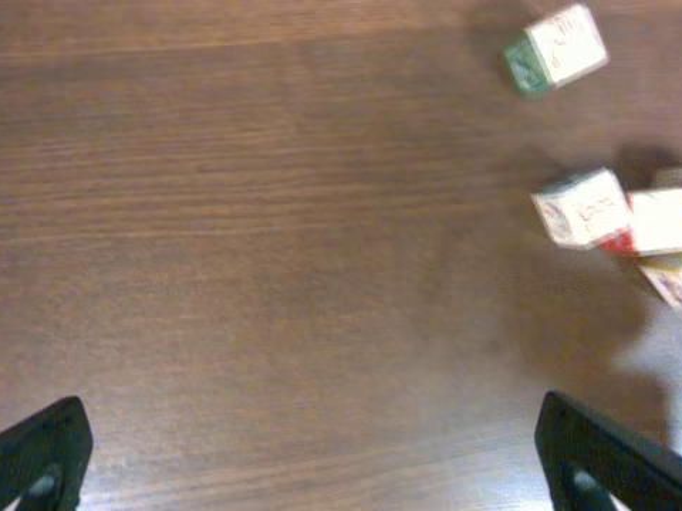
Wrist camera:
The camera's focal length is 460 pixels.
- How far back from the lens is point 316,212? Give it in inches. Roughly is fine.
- About 10 in.
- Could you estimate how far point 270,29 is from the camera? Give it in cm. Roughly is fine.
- Close to 25 cm.
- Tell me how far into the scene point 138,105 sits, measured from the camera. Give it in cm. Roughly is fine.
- Around 25 cm.
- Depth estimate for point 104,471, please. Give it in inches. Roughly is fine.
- Around 10 in.
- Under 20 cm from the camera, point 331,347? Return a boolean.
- False
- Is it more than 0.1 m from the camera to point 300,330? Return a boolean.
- True
